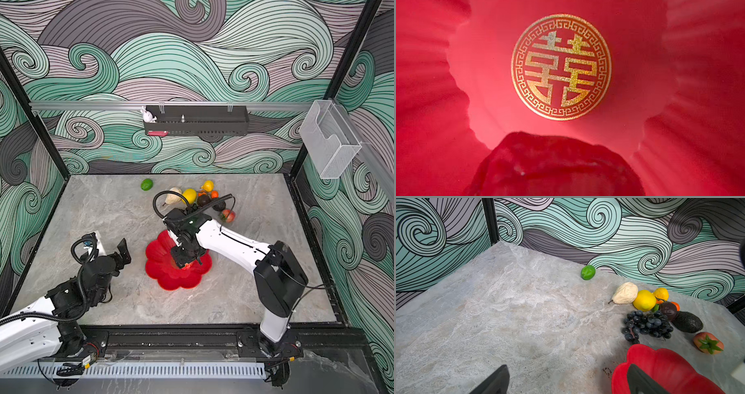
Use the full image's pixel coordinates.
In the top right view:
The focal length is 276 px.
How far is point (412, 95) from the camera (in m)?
0.162
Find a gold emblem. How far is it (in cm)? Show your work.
Location: (561, 66)
Edge pixels: (538, 20), (583, 115)
Size in pixels = sqrt((583 - 538)^2 + (115 - 20)^2) = 105 px
Actual size ≈ 6.2 cm
Distance from the camera = focal length * actual size / size in pixels = 276 * 6.2 / 105 = 16.3 cm
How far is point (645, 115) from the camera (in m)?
0.172
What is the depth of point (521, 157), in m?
0.074
